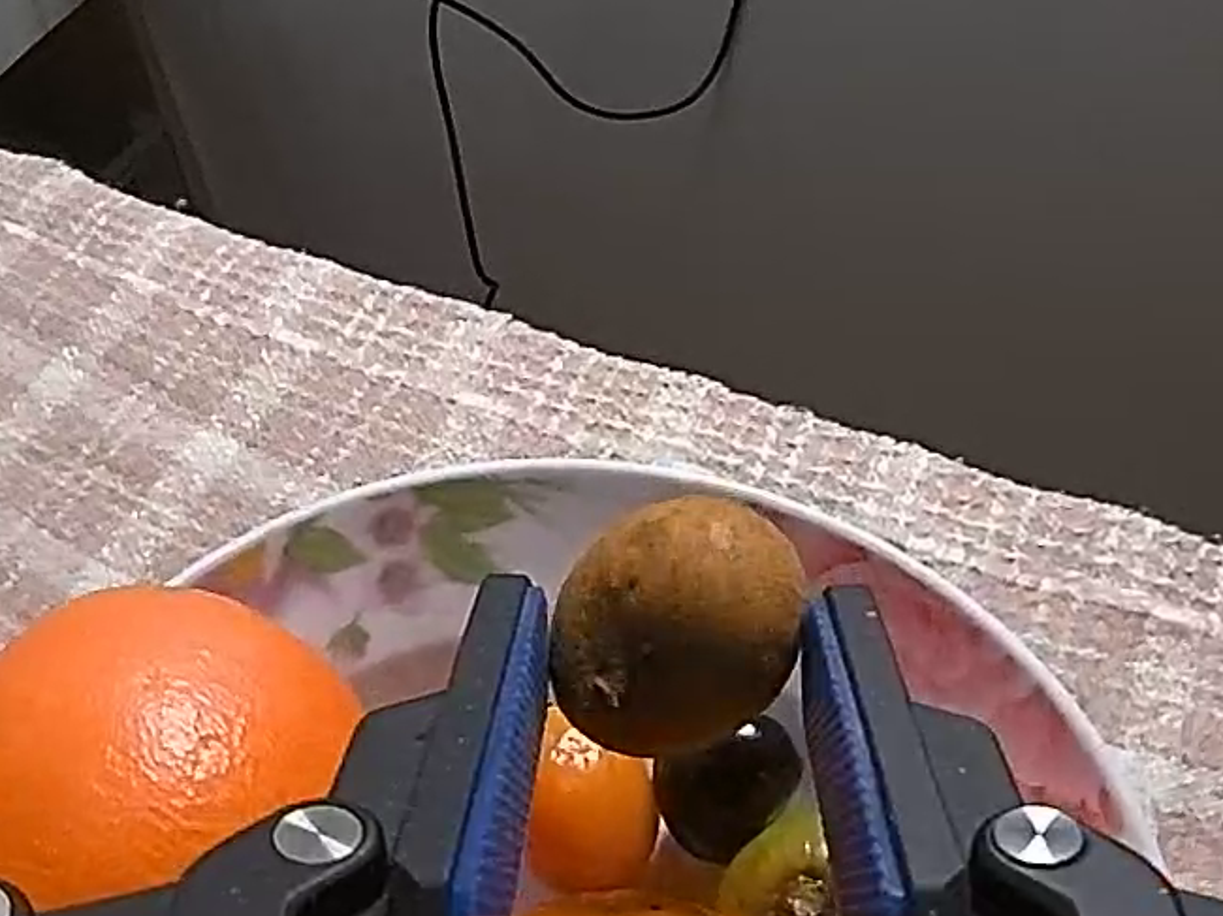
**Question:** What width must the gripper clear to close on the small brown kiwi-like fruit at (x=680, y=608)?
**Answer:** 2.5 centimetres or so.

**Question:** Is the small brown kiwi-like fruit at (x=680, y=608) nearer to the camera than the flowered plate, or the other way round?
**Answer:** The small brown kiwi-like fruit is the nearer one.

